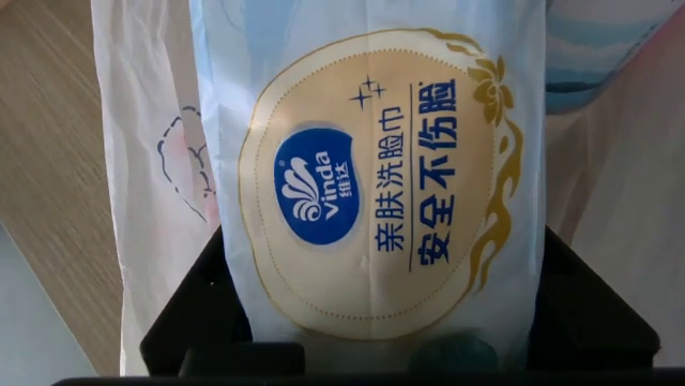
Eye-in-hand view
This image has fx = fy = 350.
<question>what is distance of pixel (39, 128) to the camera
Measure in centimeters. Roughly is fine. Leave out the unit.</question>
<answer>28</answer>
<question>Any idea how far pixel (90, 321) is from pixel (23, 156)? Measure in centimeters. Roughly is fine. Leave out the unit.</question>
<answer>15</answer>
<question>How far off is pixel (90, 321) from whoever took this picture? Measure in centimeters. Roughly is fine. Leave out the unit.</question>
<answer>23</answer>
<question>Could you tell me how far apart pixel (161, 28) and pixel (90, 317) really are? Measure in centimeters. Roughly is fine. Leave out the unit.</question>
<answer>19</answer>
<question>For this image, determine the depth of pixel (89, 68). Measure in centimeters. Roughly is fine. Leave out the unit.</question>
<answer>29</answer>
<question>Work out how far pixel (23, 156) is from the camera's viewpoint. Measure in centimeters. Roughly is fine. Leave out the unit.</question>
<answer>28</answer>
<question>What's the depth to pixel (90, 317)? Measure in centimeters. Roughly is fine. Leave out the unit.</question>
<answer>23</answer>
